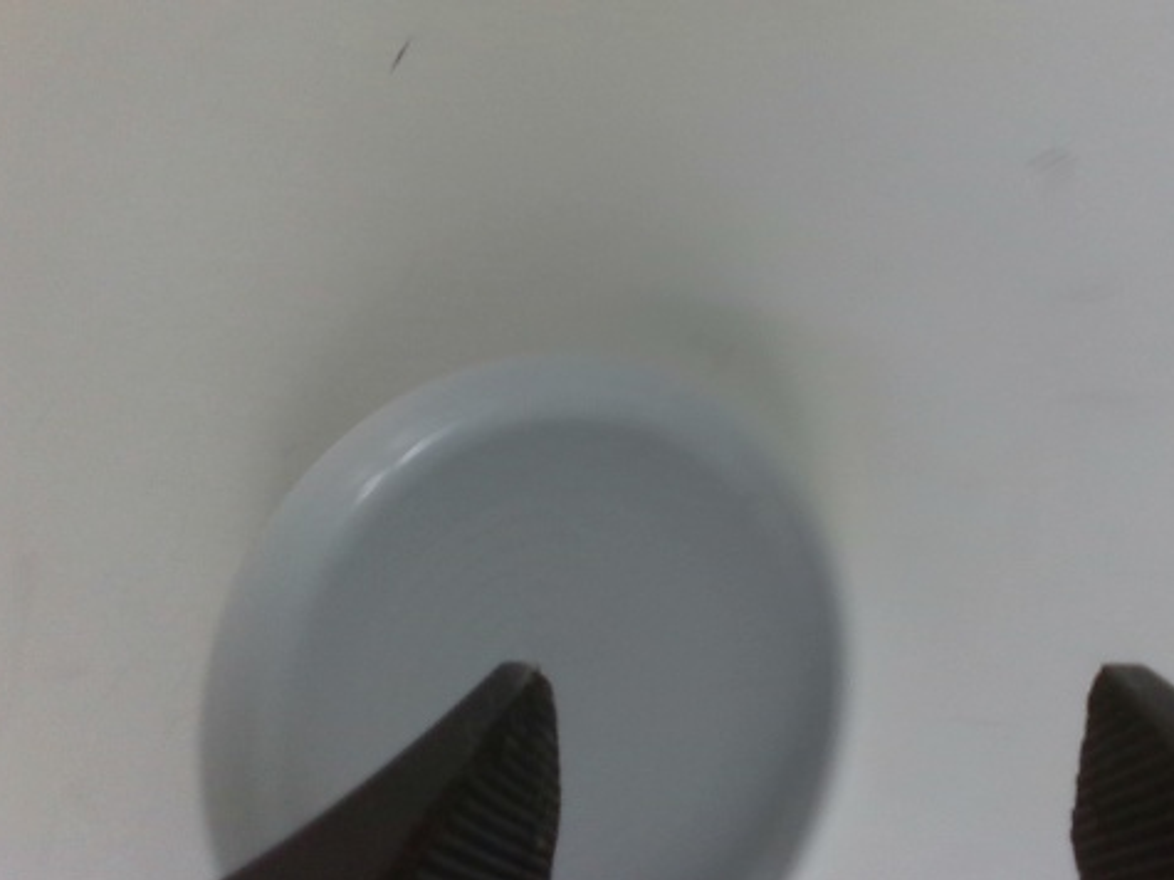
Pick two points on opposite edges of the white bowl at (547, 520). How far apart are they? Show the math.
Real size ~ 18.1 cm
Edges: (233, 601), (835, 641)
Size in pixels = sqrt((835 - 233)**2 + (641 - 601)**2) = 603 px
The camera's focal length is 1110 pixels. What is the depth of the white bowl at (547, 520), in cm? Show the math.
Distance from the camera = focal length * real size / size in pixels = 1110 * 18.1 / 603 = 33.3 cm
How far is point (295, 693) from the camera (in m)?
0.32
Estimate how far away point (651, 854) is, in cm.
29.9
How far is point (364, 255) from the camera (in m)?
0.37
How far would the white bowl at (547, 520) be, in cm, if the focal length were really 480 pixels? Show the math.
Distance from the camera = focal length * real size / size in pixels = 480 * 18.1 / 603 = 14.4 cm
